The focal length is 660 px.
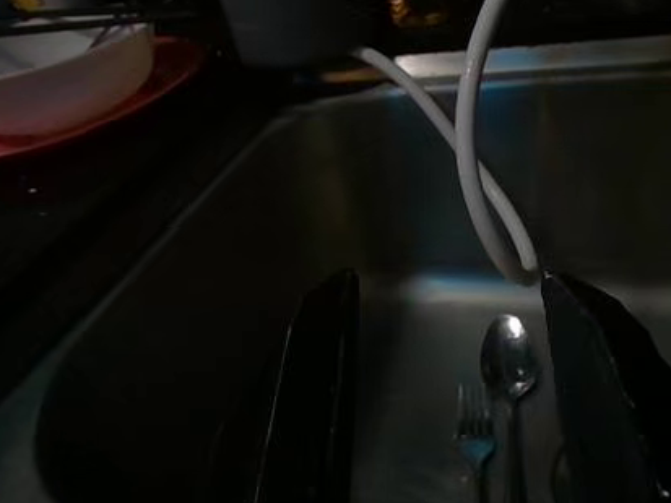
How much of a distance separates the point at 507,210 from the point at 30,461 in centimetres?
32.4

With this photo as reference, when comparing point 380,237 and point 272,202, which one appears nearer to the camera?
point 272,202

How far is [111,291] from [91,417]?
0.064 m

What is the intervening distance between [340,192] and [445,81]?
0.116m

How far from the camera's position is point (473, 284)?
1.780 feet

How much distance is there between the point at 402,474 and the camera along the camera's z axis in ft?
1.485

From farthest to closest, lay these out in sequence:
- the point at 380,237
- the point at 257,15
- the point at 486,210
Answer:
the point at 380,237, the point at 257,15, the point at 486,210

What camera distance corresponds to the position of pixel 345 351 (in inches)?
3.34

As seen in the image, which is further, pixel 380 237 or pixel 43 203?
pixel 380 237

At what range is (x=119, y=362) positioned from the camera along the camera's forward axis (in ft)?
1.091

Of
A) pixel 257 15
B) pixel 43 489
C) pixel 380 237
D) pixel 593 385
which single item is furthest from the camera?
pixel 380 237

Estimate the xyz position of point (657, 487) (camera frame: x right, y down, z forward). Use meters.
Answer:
(0.032, 0.024, 0.065)

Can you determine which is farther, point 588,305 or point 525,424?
point 525,424

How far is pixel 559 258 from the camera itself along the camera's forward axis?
515mm

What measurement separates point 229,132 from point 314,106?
0.248ft

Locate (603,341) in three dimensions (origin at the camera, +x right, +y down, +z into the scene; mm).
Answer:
(35, 12, 83)

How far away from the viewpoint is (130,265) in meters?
0.354

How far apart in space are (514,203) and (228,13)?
0.257 meters

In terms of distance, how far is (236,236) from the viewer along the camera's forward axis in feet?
1.418

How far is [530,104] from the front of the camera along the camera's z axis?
1.487ft

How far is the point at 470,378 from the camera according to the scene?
0.496 m

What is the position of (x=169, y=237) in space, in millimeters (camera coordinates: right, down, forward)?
(-93, -9, 379)

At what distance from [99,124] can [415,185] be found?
0.233 meters
